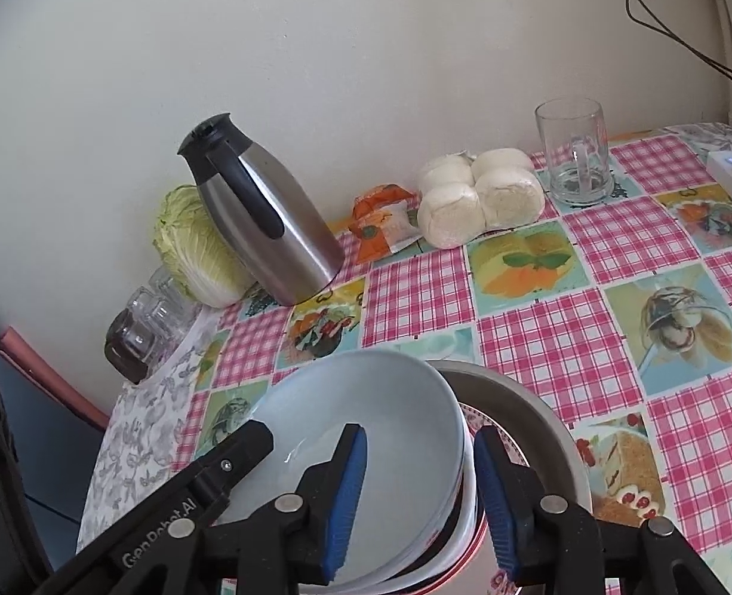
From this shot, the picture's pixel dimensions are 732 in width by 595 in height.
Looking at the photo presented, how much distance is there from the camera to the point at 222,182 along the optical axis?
395 millimetres

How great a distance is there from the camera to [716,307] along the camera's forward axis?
20.5 centimetres

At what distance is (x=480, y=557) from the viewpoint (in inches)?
6.42

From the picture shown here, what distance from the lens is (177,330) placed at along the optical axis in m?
0.60

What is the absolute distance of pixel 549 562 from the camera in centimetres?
5.2

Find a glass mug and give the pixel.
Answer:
(576,156)

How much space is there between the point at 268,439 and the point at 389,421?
0.06 metres

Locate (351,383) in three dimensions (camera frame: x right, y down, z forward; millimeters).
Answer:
(-7, 41, 174)

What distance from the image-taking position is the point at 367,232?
0.45m

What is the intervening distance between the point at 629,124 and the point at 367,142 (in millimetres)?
438

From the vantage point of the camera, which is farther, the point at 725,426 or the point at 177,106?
the point at 177,106

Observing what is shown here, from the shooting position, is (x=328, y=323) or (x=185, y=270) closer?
(x=328, y=323)

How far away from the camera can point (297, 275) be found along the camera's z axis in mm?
478

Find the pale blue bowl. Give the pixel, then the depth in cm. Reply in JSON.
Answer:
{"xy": [373, 407], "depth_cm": 16.7}

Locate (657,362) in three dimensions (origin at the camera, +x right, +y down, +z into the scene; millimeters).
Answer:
(221, 44, 212)

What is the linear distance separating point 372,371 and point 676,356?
9.34 inches

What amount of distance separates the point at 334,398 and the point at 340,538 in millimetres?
104

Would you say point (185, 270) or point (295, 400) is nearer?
point (295, 400)

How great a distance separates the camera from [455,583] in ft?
0.51
